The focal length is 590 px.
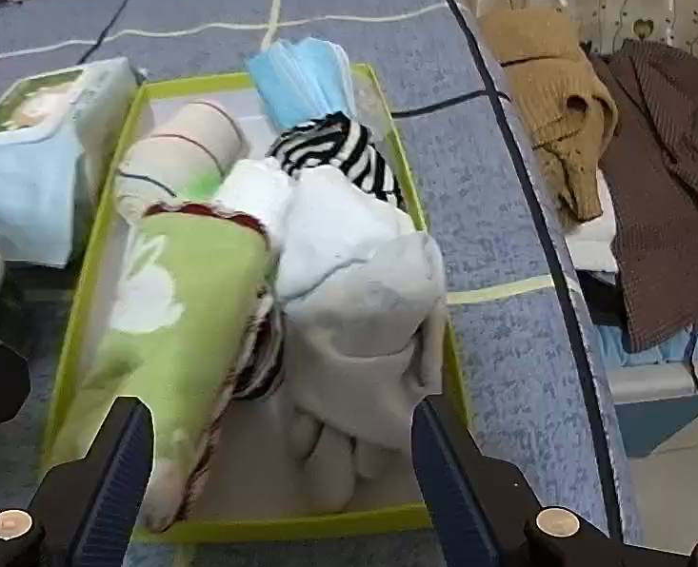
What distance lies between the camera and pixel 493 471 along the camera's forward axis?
9.3 cm

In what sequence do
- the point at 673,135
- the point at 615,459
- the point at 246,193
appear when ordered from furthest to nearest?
the point at 673,135 → the point at 246,193 → the point at 615,459

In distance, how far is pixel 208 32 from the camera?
475 millimetres

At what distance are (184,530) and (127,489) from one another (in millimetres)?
104

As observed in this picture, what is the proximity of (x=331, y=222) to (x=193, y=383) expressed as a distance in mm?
91

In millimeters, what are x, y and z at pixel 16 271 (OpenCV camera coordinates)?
(-183, -5, 287)

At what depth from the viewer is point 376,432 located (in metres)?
0.180

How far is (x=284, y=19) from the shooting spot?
0.490 m

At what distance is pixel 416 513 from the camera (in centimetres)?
18.2

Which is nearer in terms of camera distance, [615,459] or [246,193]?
[615,459]

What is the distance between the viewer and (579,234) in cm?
60.4

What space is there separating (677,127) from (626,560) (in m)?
0.765

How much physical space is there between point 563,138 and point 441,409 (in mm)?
476

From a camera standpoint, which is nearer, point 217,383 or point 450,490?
point 450,490

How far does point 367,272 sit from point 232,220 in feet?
0.167

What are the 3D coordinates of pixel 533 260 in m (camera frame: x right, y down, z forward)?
(0.091, -0.011, 0.277)

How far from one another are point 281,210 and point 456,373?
0.341 feet

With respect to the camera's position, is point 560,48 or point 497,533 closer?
point 497,533

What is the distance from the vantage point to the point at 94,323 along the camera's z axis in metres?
0.244

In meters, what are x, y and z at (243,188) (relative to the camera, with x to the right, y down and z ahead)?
(-0.047, -0.043, 0.258)

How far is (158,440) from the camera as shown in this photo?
0.166 m

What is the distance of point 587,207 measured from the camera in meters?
0.534

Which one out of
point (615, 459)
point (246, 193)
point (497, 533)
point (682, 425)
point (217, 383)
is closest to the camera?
point (497, 533)
